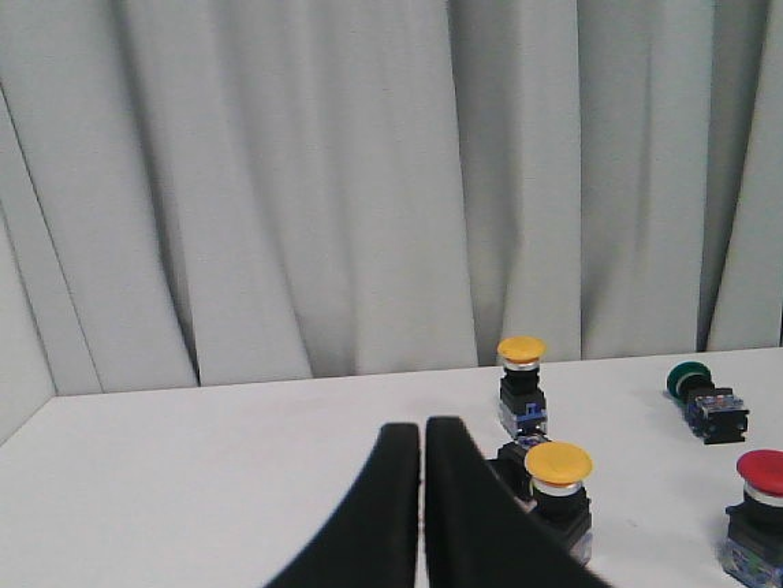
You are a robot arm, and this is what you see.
<question>Which horizontal direction in the image must a gripper holding the yellow button at (556, 464) go to deliver it to the red button at (775, 472), left or right?</question>
<answer>right</answer>
<question>Reading the image from right to left, which do you come to first, the yellow button at (556, 464) or the red button at (775, 472)?</question>
<answer>the red button</answer>
